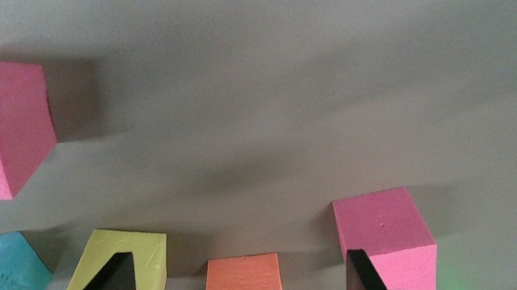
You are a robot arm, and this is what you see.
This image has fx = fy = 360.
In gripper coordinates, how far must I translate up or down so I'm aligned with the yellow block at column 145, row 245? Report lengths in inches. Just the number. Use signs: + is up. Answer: -2.1
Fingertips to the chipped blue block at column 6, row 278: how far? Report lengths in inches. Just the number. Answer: 9.0
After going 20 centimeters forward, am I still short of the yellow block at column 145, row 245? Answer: no
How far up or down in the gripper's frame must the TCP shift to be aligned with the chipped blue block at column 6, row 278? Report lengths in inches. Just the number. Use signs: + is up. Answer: -2.9
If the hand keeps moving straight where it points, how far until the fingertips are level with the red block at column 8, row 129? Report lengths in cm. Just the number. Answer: 4.2
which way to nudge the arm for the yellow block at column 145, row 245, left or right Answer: left
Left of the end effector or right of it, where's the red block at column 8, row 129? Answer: left
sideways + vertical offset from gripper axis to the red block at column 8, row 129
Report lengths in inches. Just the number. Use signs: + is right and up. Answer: [-5.1, 2.1]
